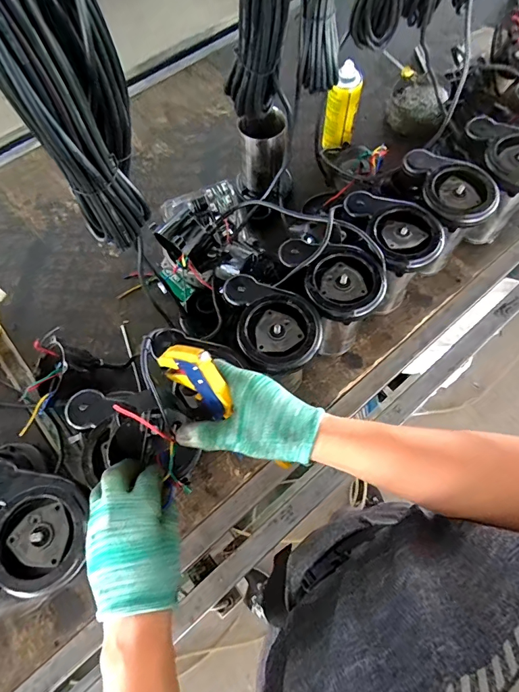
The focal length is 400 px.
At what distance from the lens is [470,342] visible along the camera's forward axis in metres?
0.738

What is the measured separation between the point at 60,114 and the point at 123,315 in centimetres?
47.1

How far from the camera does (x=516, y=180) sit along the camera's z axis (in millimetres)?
649

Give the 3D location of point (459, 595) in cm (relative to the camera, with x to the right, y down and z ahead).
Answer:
(13.9, 17.3, 27.6)

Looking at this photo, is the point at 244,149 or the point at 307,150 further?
the point at 307,150

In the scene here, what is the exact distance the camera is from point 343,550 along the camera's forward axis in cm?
44.3

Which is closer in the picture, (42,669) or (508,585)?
(508,585)

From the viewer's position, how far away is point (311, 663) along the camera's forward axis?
0.990 ft

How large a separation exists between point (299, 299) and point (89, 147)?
32.1 centimetres

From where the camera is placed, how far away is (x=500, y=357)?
1.505 m

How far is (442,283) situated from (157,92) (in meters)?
0.842

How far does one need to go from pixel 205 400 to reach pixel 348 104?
0.704 m

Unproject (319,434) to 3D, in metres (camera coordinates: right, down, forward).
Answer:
(0.056, 0.083, 0.373)

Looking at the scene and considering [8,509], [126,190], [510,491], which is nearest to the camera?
[510,491]

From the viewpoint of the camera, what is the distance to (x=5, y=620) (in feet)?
1.889

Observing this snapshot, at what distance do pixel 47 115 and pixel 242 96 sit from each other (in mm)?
259

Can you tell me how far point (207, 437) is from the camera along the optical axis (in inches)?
15.04

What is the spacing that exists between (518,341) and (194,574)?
1.406 m

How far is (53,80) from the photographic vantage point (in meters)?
0.301

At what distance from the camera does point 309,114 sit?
79.5cm

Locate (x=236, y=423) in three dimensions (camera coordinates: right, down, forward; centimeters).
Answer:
(-2.2, 7.4, 38.2)

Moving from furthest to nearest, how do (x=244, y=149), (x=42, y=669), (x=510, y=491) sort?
(x=244, y=149)
(x=42, y=669)
(x=510, y=491)

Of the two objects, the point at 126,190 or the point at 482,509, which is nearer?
the point at 482,509
